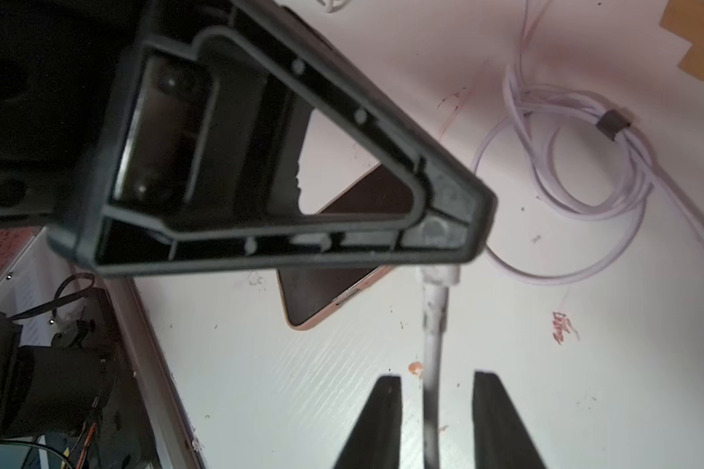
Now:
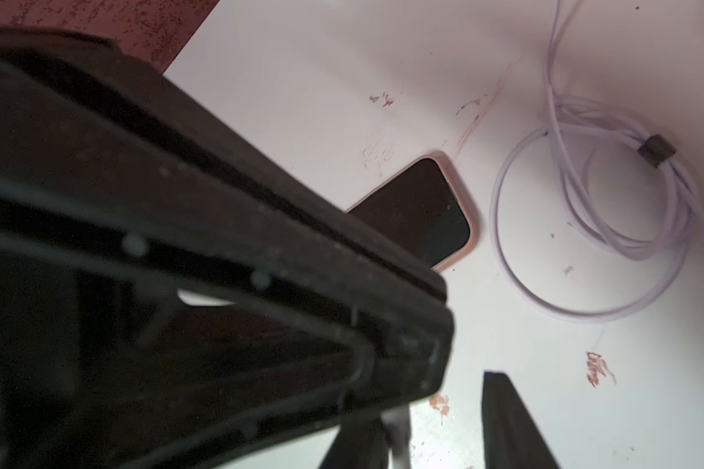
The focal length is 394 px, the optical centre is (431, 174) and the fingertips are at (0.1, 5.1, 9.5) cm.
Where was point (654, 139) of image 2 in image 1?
[610, 114]
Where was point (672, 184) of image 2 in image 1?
[626, 152]
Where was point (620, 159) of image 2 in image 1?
[582, 134]
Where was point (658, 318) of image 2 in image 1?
[618, 276]
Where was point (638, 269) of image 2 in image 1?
[599, 233]
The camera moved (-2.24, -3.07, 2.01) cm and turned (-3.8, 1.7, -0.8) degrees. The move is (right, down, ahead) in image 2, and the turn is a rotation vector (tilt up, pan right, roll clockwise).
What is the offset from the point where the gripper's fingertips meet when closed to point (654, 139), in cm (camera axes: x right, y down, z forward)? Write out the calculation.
Same point in image 1: (610, 114)
Lens distortion: small
Without the rotation = (610, 114) rotated by (3.8, -1.7, 0.8) degrees = (599, 90)
Parallax in x = 599 - 654 = -55 px
Pixels from centre = 599 - 431 = 168 px
Depth = (focal length * move right - pixels from centre * move ahead) / parallax = (394 * (-2.24) - 168 * 2.01) / (-55) = (-882.56 - 337.68) / (-55) = -1220.24 / (-55) = 22.2 cm
Right of the camera: about 12.6 cm
Down from the camera: about -1.8 cm
Offset = (right, down, depth) - fingertips = (12.6, -1.8, 22.2) - (0.1, 5.1, 9.5) = (12.5, -6.9, 12.7) cm
Between the fingers? no
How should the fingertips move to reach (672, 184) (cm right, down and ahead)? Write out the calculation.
Same point in image 1: (626, 152)
Lens distortion: small
Without the rotation = (626, 152) rotated by (3.8, -1.7, 0.8) degrees = (613, 129)
Parallax in x = 613 - 672 = -59 px
Pixels from centre = 613 - 431 = 182 px
Depth = (focal length * move right - pixels from centre * move ahead) / parallax = (394 * (-2.24) - 182 * 2.01) / (-59) = (-882.56 - 365.82) / (-59) = -1248.38 / (-59) = 21.2 cm
Right of the camera = (x - centre x) * depth / focal length = (672 - 431) * 21.2 / 394 = 13.0 cm
Down from the camera = (y - centre y) * depth / focal length = (184 - 174) * 21.2 / 394 = 0.5 cm
Offset = (right, down, depth) - fingertips = (13.0, 0.5, 21.2) - (0.1, 5.1, 9.5) = (12.9, -4.6, 11.7) cm
Between the fingers? no
